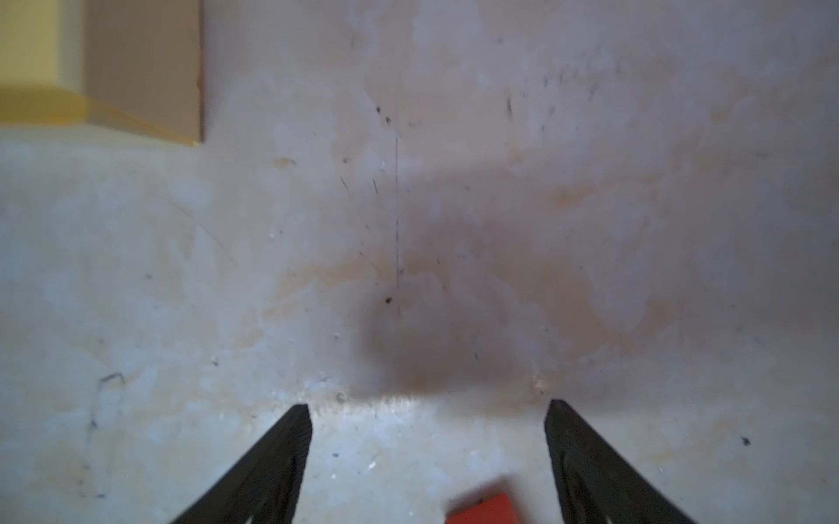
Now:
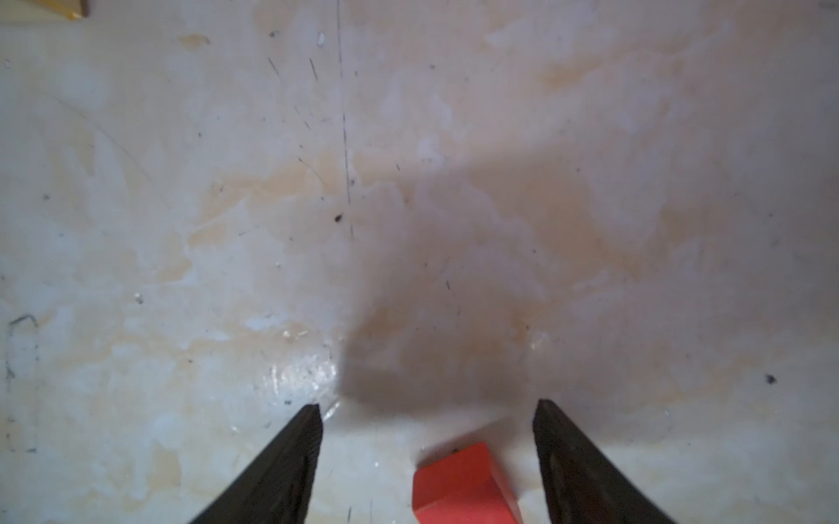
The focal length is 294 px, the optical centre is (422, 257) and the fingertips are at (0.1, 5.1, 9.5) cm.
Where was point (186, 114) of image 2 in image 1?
[271, 216]
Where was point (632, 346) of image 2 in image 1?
[629, 411]
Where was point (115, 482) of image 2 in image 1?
out of view
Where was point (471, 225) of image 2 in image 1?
[495, 308]
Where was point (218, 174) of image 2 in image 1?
[292, 263]
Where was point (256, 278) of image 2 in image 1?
[317, 347]
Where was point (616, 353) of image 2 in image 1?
[616, 416]
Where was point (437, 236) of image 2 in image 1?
[468, 316]
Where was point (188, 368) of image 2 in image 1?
[251, 423]
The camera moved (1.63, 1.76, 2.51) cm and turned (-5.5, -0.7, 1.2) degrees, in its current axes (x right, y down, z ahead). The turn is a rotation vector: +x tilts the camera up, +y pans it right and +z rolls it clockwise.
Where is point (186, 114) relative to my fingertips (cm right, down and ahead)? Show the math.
Same point in image 1: (271, 216)
Lens distortion: small
Corrected for the turn = (271, 216) rotated by (5.5, 0.7, -1.2) degrees = (272, 190)
Disparity in x = 272 - 186 = 86 px
Pixels from centre = 272 - 422 = -150 px
Depth = (focal length × move right - pixels from centre × move ahead) / disparity = (294 × 1.63 - (-150) × 2.51) / 86 = (479.22 - (-376.5)) / 86 = 855.72 / 86 = 10.0 cm
Right of the camera ≈ -8.0 cm
Down from the camera ≈ -4.5 cm
Offset = (right, down, depth) - fingertips = (-8.0, -4.5, 10.0) - (0.1, 5.1, 9.5) = (-8.1, -9.6, 0.5) cm
Between the fingers? no
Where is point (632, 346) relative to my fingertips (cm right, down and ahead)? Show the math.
Same point in image 1: (629, 411)
Lens distortion: small, but non-square pixels can throw off triangulation
Depth by eye ≈ 10.4 cm
Right of the camera ≈ 7.4 cm
Down from the camera ≈ 3.0 cm
Offset = (right, down, depth) - fingertips = (7.4, 3.0, 10.4) - (0.1, 5.1, 9.5) = (7.3, -2.1, 0.9) cm
Between the fingers? no
